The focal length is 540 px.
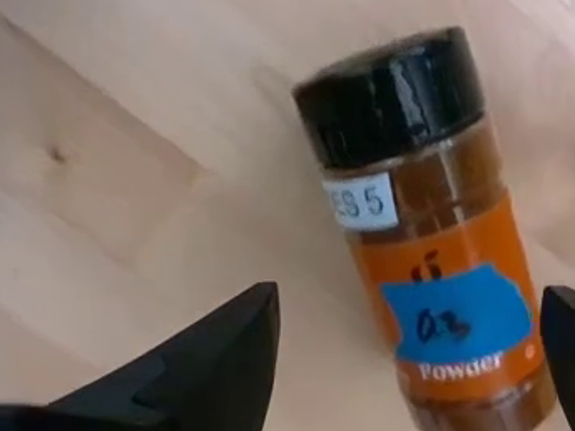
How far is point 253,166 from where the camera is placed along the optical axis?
17.8cm

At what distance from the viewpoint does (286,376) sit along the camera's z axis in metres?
0.20

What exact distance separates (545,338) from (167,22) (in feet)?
0.45

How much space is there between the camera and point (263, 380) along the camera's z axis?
93 mm

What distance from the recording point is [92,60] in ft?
0.58

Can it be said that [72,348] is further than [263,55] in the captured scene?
Yes

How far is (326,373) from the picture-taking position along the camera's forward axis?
0.20 meters

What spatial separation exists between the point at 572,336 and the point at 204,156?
127 millimetres

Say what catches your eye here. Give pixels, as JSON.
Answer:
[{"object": "spice jar", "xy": [427, 234]}]

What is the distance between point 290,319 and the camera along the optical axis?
19.5 centimetres

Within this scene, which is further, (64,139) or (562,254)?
(64,139)

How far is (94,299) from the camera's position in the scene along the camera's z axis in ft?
0.69

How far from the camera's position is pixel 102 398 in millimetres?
63

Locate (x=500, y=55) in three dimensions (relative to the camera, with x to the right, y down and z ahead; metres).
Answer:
(0.061, -0.046, 0.150)

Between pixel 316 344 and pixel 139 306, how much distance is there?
2.64 inches

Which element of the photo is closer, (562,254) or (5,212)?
(562,254)

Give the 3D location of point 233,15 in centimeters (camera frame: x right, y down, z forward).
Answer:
(-1.6, -5.9, 16.3)

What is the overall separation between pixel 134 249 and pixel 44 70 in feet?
0.21
